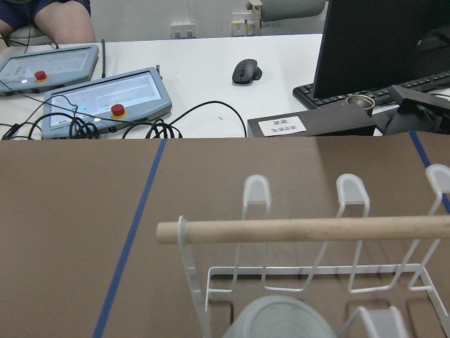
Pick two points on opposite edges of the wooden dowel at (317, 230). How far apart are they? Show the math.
Actual size ≈ 1.3 cm
Endpoints: (317, 218), (318, 240)
Size in the image = √((318 - 317)² + (240 - 218)²) = 22 px
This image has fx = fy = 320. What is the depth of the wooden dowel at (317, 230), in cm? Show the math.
Distance = focal length · actual size / size in the image = 320 · 1.3 / 22 = 18.9 cm
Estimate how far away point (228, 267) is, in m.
0.357
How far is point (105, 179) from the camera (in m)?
0.487
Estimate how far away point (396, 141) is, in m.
0.505
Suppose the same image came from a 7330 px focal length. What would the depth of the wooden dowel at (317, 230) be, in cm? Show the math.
Distance = focal length · actual size / size in the image = 7330 · 1.3 / 22 = 433.1 cm
